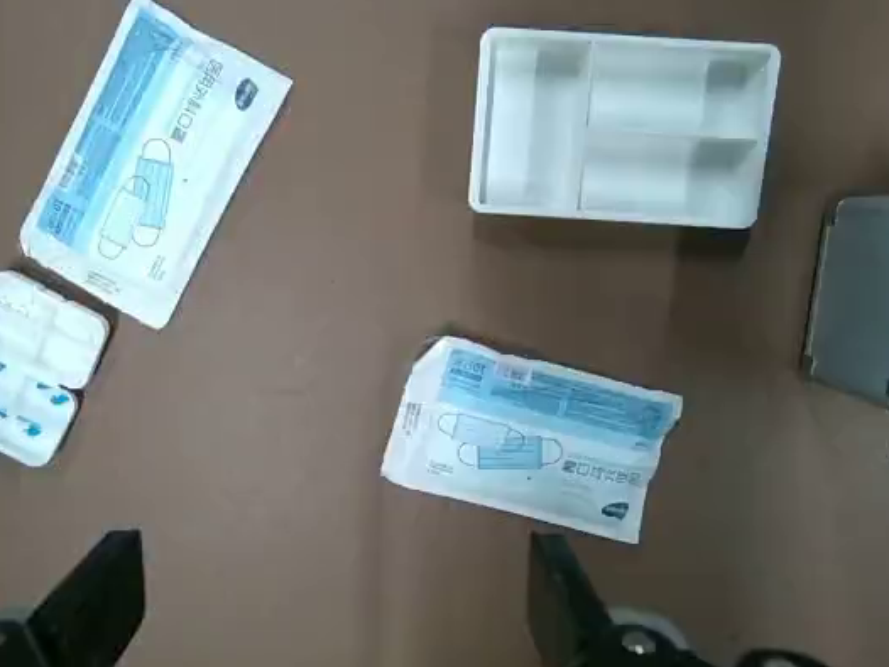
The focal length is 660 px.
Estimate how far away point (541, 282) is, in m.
0.575
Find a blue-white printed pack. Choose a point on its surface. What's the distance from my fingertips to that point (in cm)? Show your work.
Where the fingertips would meet: at (340, 542), depth ≈ 15.6 cm
Blue-white printed pack: at (178, 110), depth ≈ 55.0 cm
Ahead = object depth - fingertip depth = 55.0 - 15.6 = 39.4 cm
Right of the fingertips ≈ -15.7 cm
Down from the fingertips ≈ -23.6 cm
Total distance = √(ahead² + right² + down²) = √(39.4² + (-15.7)² + (-23.6)²) = 48.5 cm
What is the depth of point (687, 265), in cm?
57.0
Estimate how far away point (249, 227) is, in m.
0.573
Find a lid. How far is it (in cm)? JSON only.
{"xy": [39, 330], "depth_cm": 58.0}
